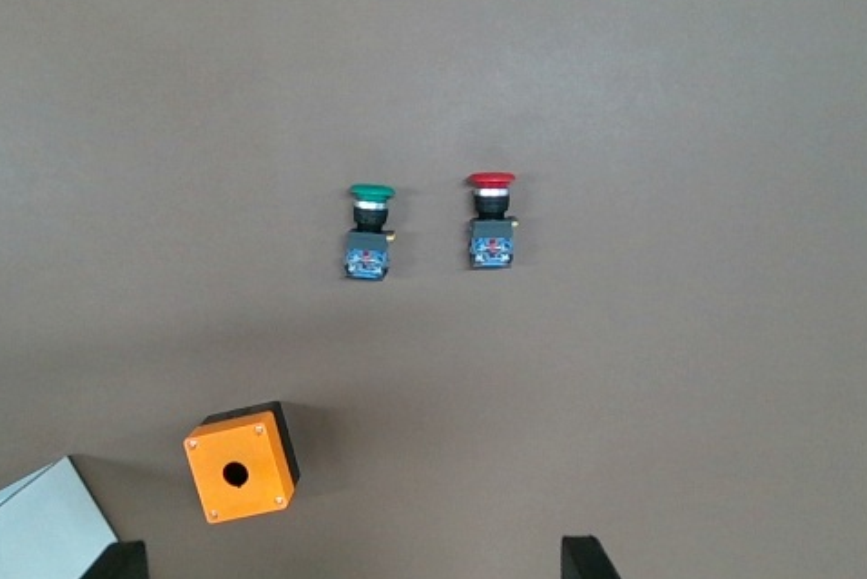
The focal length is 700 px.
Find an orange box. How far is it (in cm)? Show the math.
Position in the image: (242, 460)
Opposite edges: (230, 413), (256, 515)
Size in pixels = sqrt((256 - 230)^2 + (515 - 413)^2) = 105 px
Real size ≈ 9.0 cm
Distance = focal length * real size / size in pixels = 700 * 9.0 / 105 = 60.0 cm
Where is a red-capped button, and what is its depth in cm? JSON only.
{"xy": [488, 178], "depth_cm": 57.9}
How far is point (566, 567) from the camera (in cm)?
14.7
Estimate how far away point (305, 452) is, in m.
0.650
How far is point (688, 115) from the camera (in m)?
0.589
